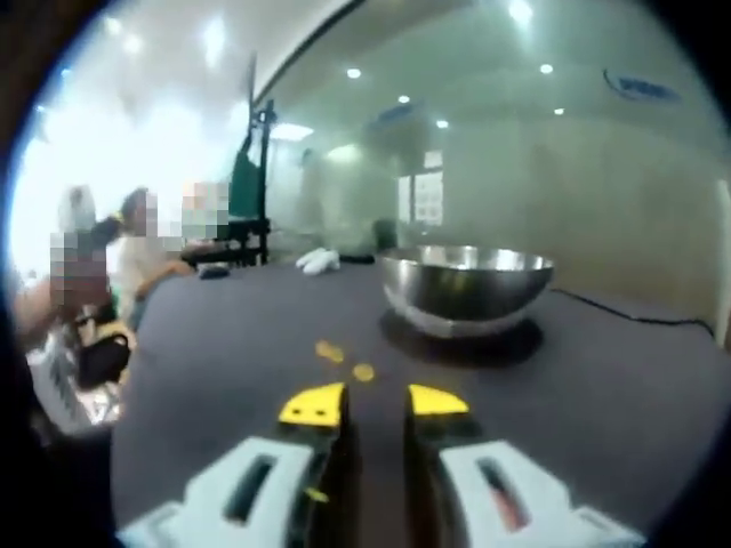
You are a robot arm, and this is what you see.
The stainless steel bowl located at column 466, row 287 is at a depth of 17.2 cm.
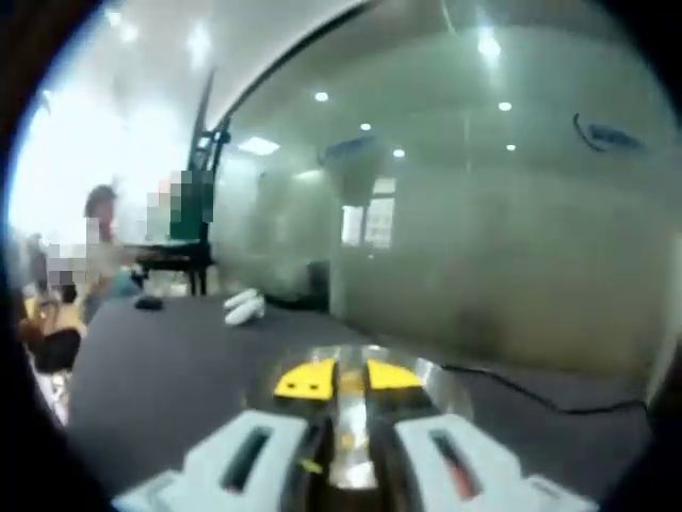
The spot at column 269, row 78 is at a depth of 120.8 cm.
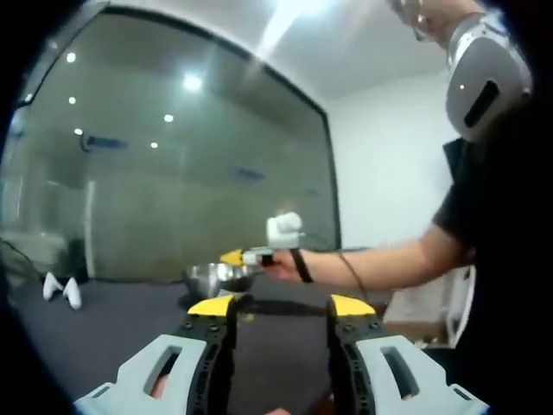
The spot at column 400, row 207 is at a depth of 135.3 cm.
